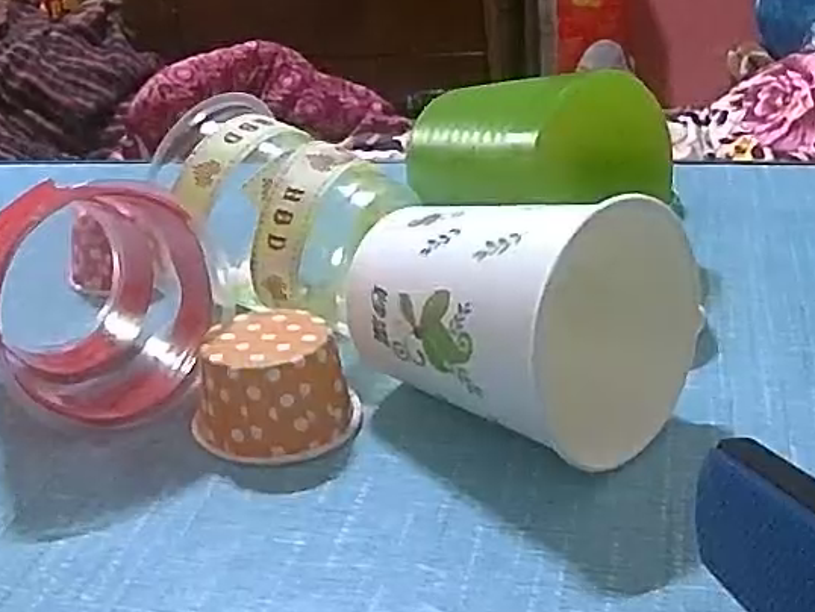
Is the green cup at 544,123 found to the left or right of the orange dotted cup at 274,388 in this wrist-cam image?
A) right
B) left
A)
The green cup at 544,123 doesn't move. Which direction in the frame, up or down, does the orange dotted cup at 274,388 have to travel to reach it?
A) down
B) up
B)
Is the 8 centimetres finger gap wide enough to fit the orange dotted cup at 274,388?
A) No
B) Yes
B)
